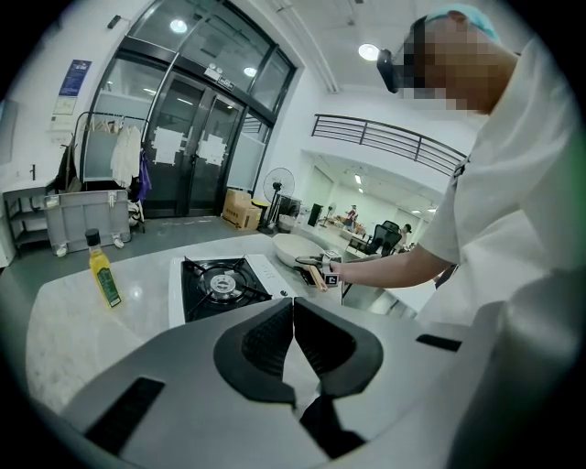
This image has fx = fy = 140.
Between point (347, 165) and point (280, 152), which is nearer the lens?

Point (280, 152)

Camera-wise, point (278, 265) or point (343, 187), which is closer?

Point (278, 265)

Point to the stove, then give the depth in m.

(220, 282), 0.33m

